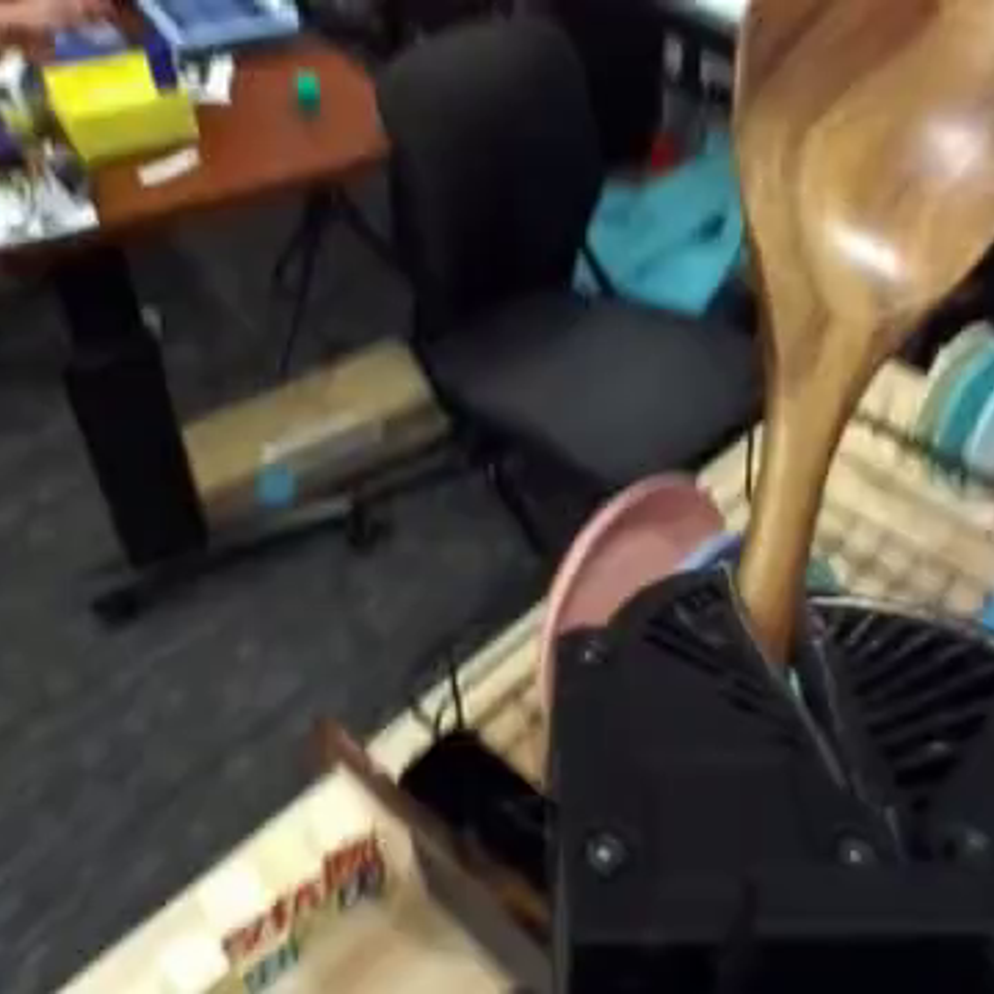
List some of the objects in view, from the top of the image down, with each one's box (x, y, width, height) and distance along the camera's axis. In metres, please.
black office chair: [378, 17, 381, 486]; 1.551 m
yellow box: [44, 50, 155, 113]; 1.417 m
black tripod: [271, 185, 129, 193]; 2.686 m
cardboard box: [182, 340, 265, 174]; 2.099 m
pink plate: [538, 475, 188, 232]; 0.603 m

